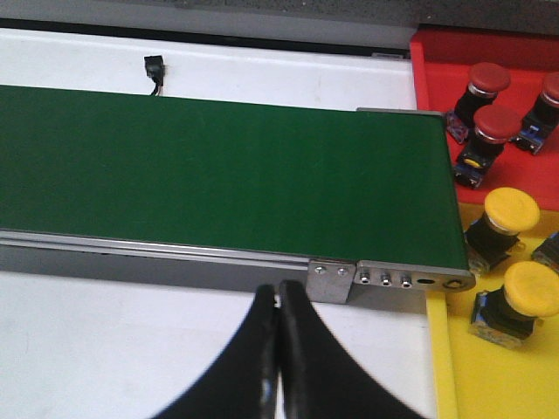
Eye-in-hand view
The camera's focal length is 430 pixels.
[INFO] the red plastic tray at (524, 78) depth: 20 inches
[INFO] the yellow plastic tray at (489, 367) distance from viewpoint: 13 inches
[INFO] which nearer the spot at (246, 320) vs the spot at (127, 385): The spot at (246, 320)
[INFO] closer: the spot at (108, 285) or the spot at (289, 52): The spot at (108, 285)
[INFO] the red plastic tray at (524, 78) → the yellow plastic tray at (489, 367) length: 14 inches
